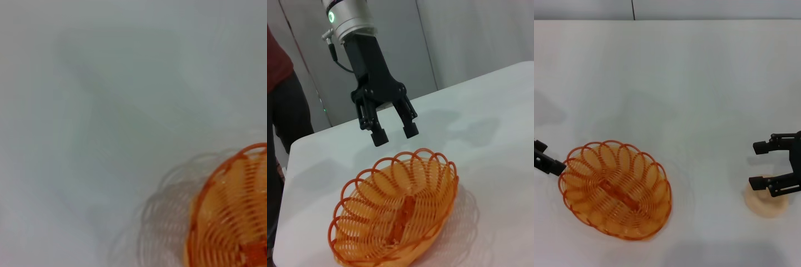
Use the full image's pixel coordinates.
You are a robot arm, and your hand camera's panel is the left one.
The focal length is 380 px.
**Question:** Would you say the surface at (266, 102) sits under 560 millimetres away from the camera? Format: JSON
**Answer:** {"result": true}

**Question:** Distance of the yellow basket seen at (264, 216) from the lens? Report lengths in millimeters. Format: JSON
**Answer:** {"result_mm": 280}

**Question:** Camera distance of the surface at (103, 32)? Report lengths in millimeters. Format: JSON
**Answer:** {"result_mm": 311}

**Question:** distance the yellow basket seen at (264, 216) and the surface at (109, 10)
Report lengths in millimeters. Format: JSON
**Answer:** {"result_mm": 205}

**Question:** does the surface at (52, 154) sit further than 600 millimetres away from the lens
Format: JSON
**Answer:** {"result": false}

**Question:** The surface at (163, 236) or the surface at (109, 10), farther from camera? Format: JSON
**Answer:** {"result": "surface at (109, 10)"}

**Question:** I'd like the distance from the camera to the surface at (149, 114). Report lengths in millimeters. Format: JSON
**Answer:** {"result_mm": 298}

